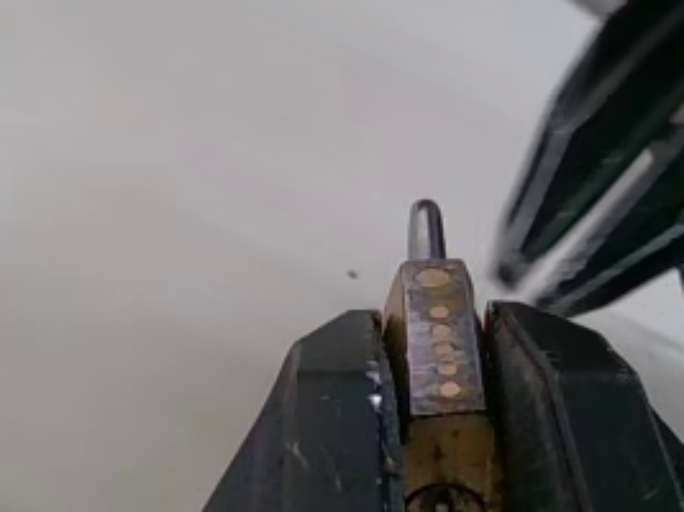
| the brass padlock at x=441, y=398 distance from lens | 8.9 centimeters. |
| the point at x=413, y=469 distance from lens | 8.8 centimeters. |
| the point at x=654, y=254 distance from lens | 12.4 centimeters. |
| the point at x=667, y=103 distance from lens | 13.0 centimeters. |
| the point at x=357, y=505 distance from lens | 6.7 centimeters. |
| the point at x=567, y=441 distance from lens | 7.2 centimeters. |
